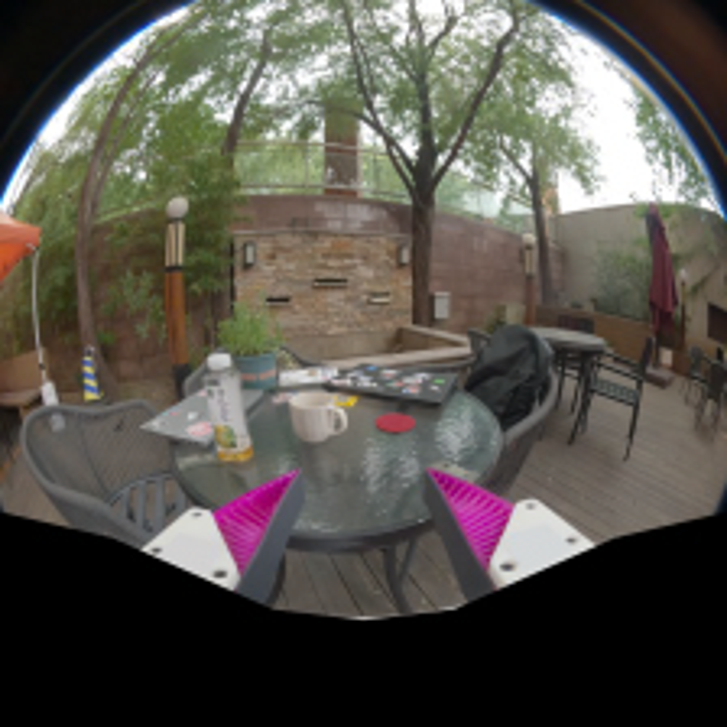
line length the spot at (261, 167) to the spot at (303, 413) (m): 3.53
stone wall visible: yes
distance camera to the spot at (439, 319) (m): 4.30
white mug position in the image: (316, 417)
